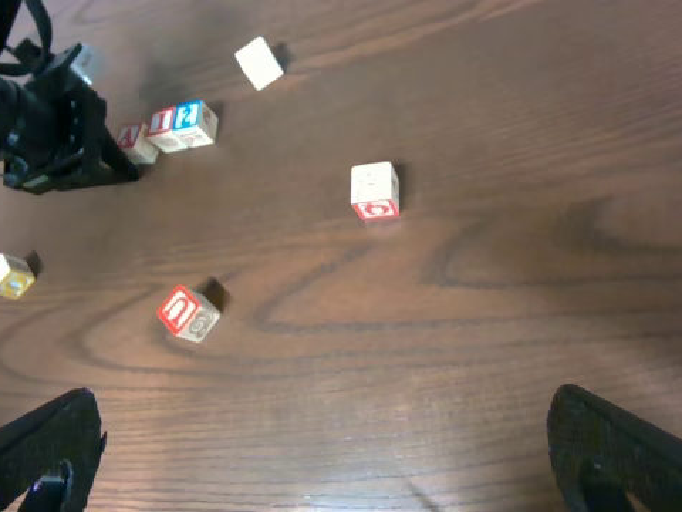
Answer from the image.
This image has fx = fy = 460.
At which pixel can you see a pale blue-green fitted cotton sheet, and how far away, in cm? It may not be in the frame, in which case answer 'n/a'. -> n/a
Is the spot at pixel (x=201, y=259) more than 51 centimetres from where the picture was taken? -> Nope
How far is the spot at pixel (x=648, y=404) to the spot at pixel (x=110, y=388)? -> Close to 38.7 centimetres.
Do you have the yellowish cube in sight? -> Yep
